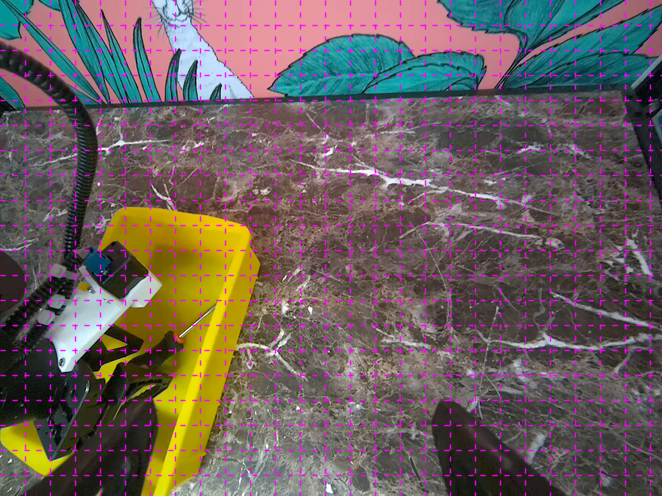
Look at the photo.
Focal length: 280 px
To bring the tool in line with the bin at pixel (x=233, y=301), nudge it left.
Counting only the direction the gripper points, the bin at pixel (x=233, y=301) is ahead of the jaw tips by 16.3cm.
